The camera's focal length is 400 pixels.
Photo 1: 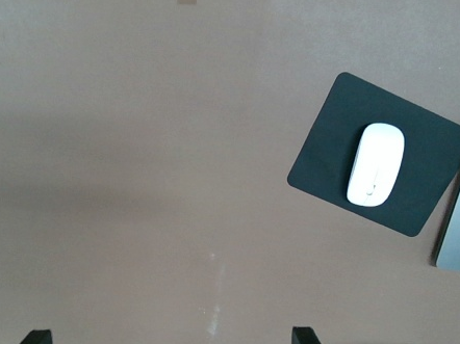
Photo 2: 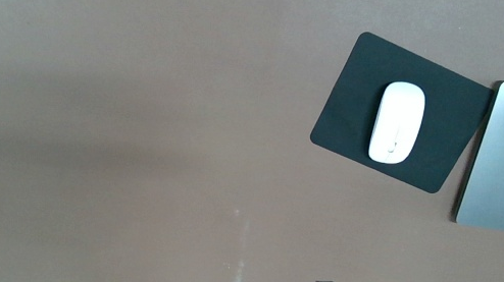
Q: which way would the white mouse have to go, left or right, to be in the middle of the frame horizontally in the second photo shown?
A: left
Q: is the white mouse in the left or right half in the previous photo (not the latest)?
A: right
